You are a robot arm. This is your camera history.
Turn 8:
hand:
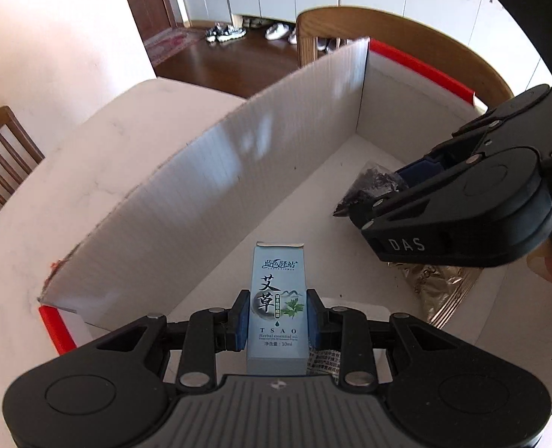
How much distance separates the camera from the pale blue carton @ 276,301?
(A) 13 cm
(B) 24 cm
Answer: (A) 13 cm
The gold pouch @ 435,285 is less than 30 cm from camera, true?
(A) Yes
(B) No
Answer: (A) Yes
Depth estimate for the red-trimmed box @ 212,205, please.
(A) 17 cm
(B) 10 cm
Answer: (A) 17 cm
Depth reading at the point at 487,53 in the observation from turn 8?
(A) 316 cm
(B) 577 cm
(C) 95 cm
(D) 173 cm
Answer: (C) 95 cm
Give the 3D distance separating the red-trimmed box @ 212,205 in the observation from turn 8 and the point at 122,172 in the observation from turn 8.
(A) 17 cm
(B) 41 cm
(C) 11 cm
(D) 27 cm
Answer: (A) 17 cm
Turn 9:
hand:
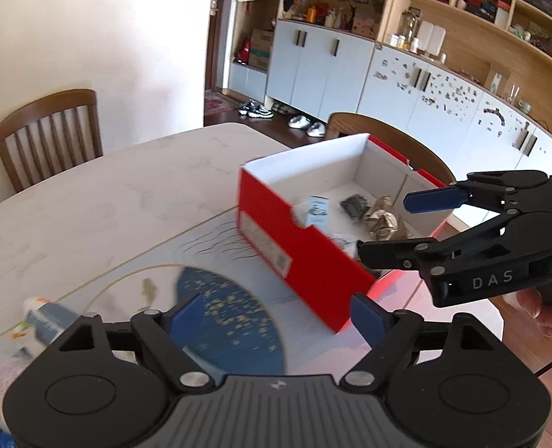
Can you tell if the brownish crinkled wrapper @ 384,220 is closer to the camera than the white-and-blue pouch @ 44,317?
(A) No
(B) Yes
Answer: (A) No
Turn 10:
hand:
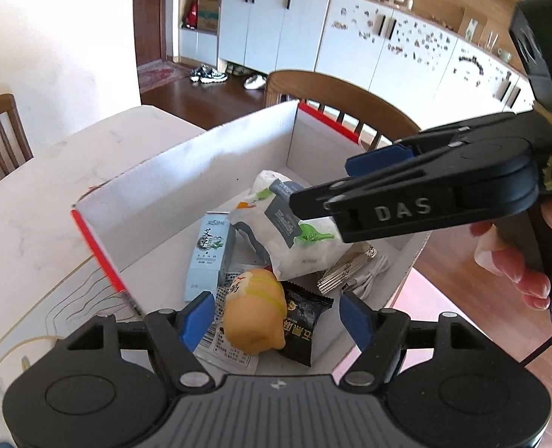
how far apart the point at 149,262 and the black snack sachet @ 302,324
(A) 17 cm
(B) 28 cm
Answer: (A) 17 cm
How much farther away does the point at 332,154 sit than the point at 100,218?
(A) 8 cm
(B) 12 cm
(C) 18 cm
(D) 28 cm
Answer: (B) 12 cm
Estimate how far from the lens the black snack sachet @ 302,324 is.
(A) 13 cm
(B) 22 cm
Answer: (B) 22 cm
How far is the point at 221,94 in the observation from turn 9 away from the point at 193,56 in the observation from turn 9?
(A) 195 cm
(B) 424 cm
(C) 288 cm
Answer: (A) 195 cm
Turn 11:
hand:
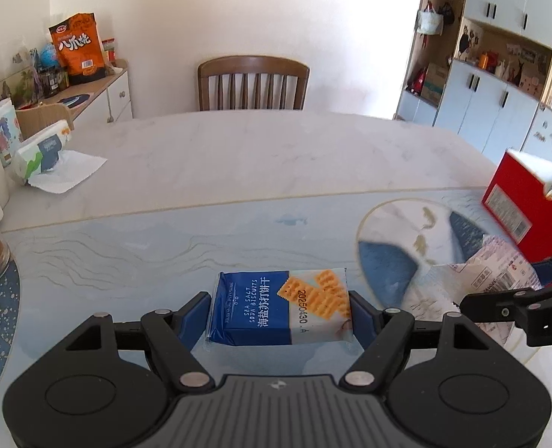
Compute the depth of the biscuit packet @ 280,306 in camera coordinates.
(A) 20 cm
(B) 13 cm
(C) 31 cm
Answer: (B) 13 cm
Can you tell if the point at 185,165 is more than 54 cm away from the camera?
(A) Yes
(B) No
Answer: (B) No
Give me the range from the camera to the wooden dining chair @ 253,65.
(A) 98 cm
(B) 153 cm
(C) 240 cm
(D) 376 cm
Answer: (A) 98 cm
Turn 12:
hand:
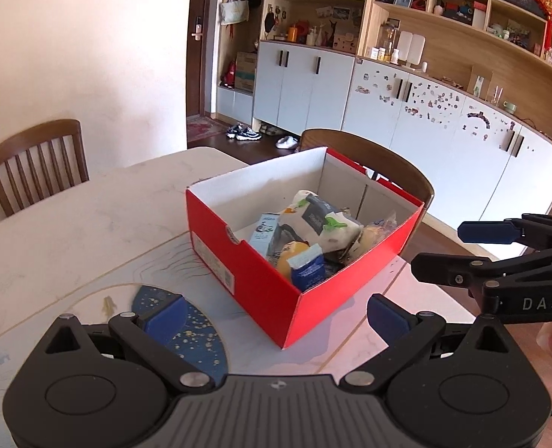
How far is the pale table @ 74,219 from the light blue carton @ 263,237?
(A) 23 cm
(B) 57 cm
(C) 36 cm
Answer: (C) 36 cm
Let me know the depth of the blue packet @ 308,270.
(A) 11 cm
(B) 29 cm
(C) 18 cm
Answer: (B) 29 cm
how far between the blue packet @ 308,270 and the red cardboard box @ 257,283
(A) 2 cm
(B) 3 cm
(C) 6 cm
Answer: (C) 6 cm
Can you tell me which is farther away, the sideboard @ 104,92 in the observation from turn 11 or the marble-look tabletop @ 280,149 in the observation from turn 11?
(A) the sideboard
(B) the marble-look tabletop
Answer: (A) the sideboard
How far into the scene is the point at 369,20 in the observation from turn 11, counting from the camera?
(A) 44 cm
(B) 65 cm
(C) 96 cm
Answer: (C) 96 cm
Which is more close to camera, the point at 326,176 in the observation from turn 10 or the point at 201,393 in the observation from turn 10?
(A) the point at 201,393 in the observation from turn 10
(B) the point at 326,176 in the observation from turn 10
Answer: (A) the point at 201,393 in the observation from turn 10
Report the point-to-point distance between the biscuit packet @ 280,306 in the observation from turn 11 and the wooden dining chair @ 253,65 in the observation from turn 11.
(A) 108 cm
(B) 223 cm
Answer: (A) 108 cm
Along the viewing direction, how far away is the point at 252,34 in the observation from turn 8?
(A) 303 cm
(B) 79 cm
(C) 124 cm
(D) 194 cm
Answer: (D) 194 cm
